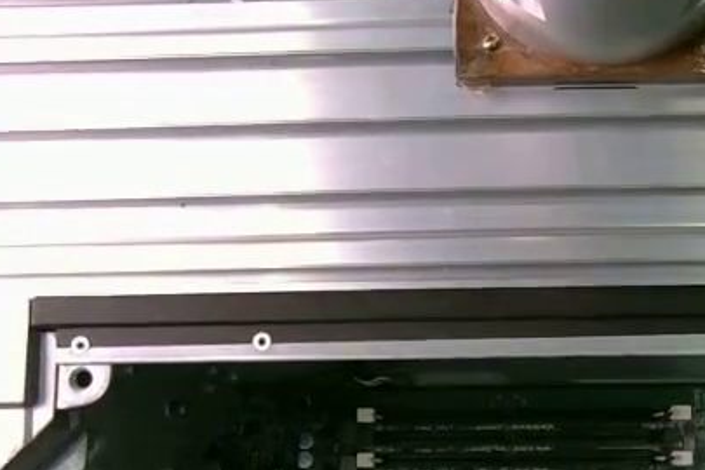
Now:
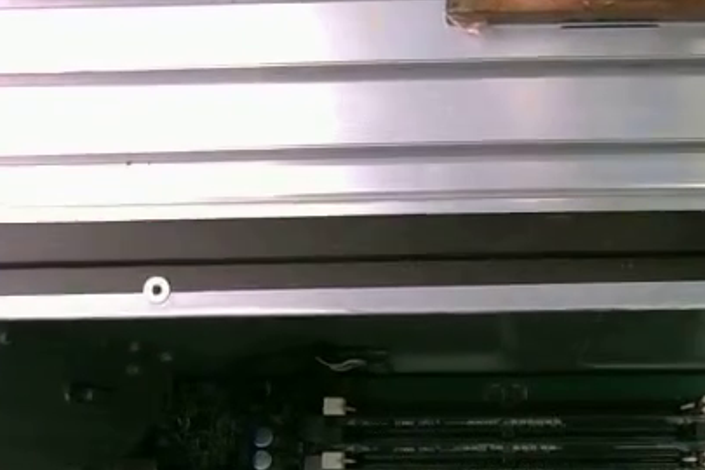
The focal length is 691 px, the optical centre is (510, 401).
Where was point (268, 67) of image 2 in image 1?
[303, 122]
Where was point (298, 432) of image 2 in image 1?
[334, 436]
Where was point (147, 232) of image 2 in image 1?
[255, 300]
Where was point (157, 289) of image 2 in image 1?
[262, 341]
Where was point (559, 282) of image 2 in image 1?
[546, 336]
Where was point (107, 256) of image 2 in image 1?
[227, 318]
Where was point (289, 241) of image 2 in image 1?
[357, 307]
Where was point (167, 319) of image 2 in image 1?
[269, 361]
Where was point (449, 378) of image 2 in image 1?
[460, 391]
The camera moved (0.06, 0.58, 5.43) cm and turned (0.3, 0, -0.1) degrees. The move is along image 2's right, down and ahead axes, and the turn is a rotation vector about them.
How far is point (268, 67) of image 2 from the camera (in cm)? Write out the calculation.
In image 1: (303, 122)
Lens distortion: small
With the camera's turn undone = (303, 122) rotated by (-0.3, 0, 0.1) degrees = (304, 126)
Disparity in y = 126 - 67 = 59 px
Pixels from centre = 126 - 401 = -275 px
Depth = (focal length * move down - pixels from centre * move ahead) / disparity = (691 * 0.58 - (-275) * 5.43) / 59 = (400.78 - (-1493.25)) / 59 = 1894.03 / 59 = 32.1 cm
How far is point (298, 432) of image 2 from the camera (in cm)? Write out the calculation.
In image 1: (334, 436)
Lens distortion: small
With the camera's turn undone = (334, 436) rotated by (-0.3, 0, 0.1) degrees = (334, 439)
Disparity in x = 334 - 298 = 36 px
Pixels from centre = 334 - 510 = -176 px
Depth = (focal length * move right - pixels from centre * move ahead) / disparity = (691 * 0.06 - (-176) * 5.43) / 36 = (41.46 - (-955.68)) / 36 = 997.14 / 36 = 27.7 cm
